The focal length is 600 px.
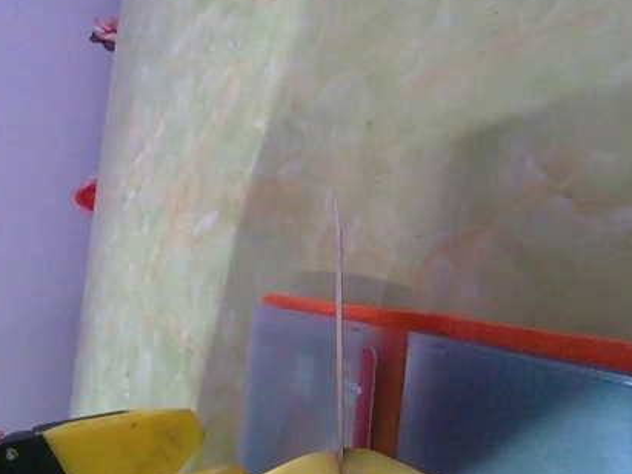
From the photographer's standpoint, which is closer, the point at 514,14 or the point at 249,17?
the point at 514,14

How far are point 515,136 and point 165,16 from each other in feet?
1.123

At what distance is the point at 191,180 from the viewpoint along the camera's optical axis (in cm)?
31.8

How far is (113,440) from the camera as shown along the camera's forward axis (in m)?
0.248

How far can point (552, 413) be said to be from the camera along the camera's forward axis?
0.328 feet

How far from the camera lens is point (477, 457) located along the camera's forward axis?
11.4 cm

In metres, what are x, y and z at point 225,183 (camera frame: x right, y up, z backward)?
(-0.041, 0.024, -0.275)

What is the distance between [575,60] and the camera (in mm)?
119

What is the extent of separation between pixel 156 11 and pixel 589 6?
1.241 ft

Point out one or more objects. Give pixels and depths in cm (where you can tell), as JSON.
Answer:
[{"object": "thin card", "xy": [340, 363]}, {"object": "green marbled table", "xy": [480, 33], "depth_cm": 14.4}, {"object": "open orange card holder", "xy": [571, 342], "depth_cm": 10.8}, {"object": "red strip", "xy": [366, 394], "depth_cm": 14.7}]

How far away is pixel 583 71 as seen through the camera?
117 mm

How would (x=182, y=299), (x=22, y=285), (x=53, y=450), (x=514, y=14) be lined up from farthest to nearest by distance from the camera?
1. (x=22, y=285)
2. (x=182, y=299)
3. (x=53, y=450)
4. (x=514, y=14)

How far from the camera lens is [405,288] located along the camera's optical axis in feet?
0.511

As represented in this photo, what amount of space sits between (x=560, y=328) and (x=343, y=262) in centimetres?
7.9

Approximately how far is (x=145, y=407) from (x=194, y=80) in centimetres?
18.5

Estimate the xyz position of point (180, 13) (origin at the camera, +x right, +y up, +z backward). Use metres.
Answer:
(-0.085, 0.140, -0.378)

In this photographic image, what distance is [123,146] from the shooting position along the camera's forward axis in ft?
1.548

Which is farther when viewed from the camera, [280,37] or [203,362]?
[203,362]
